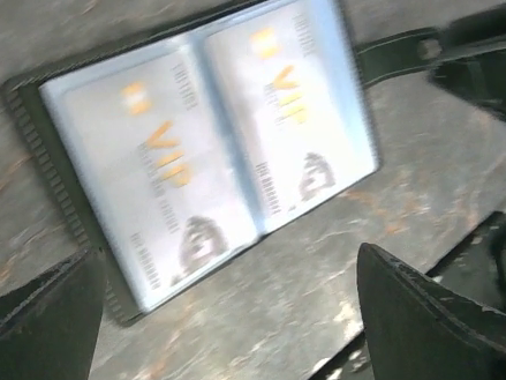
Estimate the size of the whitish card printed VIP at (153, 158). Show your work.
Actual size ≈ 8.8 cm
Edge pixels: (116, 73), (204, 273)
Apparent size = √((204 − 116)² + (273 − 73)²) = 219 px
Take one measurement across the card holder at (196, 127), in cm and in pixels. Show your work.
Actual size ≈ 9.7 cm
Edge pixels: (161, 26), (264, 233)
Apparent size = √((264 − 161)² + (233 − 26)²) = 231 px
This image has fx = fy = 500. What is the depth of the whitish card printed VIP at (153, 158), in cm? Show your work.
Distance = focal length × actual size / apparent size = 500 × 8.8 / 219 = 20.1 cm
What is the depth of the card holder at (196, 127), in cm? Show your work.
Distance = focal length × actual size / apparent size = 500 × 9.7 / 231 = 21.0 cm
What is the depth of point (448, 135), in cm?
30.1
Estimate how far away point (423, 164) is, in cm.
29.2
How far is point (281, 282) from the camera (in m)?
0.25
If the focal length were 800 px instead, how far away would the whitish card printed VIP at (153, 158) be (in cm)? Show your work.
Distance = focal length × actual size / apparent size = 800 × 8.8 / 219 = 32.1 cm
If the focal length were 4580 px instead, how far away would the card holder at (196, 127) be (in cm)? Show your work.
Distance = focal length × actual size / apparent size = 4580 × 9.7 / 231 = 192.3 cm
